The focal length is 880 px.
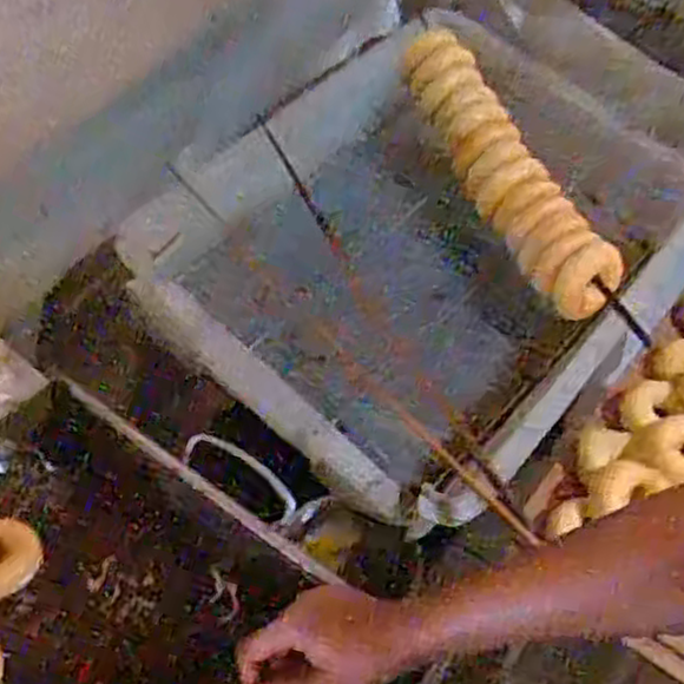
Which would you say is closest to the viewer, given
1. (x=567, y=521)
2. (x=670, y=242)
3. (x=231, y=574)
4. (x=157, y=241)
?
(x=231, y=574)

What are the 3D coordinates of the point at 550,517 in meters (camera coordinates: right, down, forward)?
(0.218, 0.184, 0.937)

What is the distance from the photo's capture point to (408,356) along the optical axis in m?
1.08

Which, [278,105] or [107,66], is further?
[278,105]

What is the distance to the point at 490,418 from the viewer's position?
41.75 inches

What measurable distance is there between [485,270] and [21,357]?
1.790ft

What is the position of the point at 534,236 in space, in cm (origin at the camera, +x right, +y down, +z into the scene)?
(22.8, -12.4, 108.3)

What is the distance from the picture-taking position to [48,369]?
2.955ft

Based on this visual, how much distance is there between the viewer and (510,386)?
3.525 ft

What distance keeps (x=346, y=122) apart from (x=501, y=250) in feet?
0.87

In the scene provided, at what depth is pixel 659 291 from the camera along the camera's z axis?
4.155 ft

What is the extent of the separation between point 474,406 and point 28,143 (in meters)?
0.58

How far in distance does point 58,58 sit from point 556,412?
66.9cm

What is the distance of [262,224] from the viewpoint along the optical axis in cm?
111.2

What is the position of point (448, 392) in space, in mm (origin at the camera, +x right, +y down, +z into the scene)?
(127, 61, 1072)

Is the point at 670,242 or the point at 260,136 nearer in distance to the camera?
the point at 260,136

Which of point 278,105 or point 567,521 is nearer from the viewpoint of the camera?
point 567,521

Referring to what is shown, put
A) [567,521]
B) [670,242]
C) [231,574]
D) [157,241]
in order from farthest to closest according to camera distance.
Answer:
[670,242], [157,241], [567,521], [231,574]

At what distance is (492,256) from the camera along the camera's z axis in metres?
1.08

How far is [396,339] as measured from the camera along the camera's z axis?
108.1cm

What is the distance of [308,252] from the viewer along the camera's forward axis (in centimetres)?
111.3

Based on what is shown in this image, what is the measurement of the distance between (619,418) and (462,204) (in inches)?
12.52

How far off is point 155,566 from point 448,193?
57.7 cm
